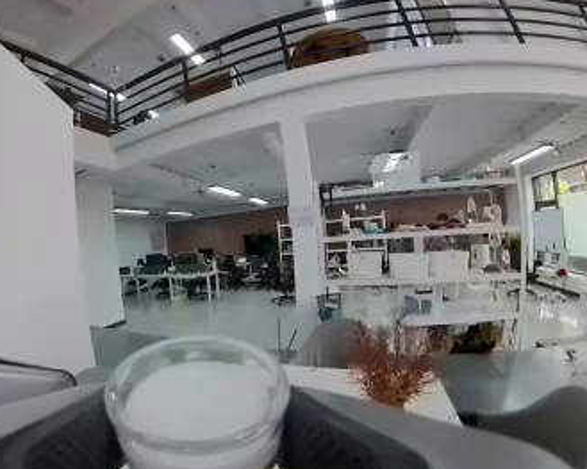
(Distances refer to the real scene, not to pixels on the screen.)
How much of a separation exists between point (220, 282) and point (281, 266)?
1.664 metres

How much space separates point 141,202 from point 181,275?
6.364 ft

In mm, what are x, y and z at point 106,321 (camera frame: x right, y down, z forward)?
(-3407, 1653, 4032)

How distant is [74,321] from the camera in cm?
98.1

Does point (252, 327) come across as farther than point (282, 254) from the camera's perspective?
No

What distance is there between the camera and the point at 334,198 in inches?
109.13

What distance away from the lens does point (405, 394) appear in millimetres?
521

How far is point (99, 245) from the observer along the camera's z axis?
13.336 ft

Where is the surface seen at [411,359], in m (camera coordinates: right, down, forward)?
(0.249, 0.240, 0.531)

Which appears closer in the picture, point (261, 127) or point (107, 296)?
point (261, 127)

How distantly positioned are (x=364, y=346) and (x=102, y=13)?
6102mm

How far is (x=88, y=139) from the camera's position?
2.734m

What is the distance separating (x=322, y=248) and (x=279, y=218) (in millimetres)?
4016

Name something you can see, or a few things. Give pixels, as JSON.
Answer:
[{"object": "cup", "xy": [198, 448]}]

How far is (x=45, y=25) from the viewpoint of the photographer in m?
3.342

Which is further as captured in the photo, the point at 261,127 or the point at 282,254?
the point at 282,254

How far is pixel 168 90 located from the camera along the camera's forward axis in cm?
320.0

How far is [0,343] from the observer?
0.555 metres
